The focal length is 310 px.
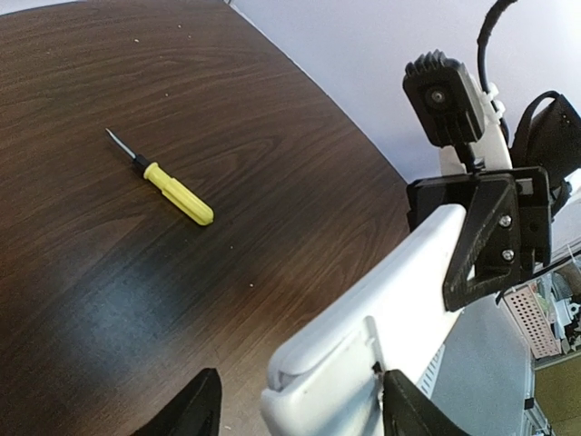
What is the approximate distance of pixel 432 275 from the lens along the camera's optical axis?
11.3cm

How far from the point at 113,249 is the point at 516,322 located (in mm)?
885

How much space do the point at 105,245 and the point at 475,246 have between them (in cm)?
26.4

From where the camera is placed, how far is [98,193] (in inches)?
9.40

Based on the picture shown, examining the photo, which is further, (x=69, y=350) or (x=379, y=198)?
(x=379, y=198)

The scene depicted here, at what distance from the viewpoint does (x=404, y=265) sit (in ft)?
0.338

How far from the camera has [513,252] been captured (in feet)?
0.476

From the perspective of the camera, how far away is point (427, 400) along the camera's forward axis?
69 millimetres

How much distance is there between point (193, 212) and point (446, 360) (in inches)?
16.21

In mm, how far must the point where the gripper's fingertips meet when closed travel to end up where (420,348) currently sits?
50

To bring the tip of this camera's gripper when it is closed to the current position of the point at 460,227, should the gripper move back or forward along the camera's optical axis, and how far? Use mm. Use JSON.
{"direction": "forward", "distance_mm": 42}

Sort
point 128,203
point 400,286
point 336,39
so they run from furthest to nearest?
point 336,39 → point 128,203 → point 400,286

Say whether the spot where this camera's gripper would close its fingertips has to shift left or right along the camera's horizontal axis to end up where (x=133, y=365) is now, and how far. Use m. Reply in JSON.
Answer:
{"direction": "left", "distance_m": 0.126}

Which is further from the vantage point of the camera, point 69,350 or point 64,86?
point 64,86

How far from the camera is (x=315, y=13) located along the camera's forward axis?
1.852 ft

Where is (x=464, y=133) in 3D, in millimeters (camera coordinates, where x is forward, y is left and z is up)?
(147, -93, 52)

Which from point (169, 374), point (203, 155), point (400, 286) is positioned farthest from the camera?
point (203, 155)

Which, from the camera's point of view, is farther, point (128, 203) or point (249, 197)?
point (249, 197)

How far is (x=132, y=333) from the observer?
205 mm

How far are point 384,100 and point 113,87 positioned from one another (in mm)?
511

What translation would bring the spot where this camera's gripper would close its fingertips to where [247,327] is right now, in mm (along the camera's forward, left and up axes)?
(172, 47, -38)

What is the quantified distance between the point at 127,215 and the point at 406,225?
436 mm

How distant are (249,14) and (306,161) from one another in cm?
49.7

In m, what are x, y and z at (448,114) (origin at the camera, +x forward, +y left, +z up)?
(0.147, -0.083, 0.062)

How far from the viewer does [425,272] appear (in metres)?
0.108

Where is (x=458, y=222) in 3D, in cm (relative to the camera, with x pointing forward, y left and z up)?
(13.4, -7.8, 0.2)

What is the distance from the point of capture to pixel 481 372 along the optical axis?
17.51 inches
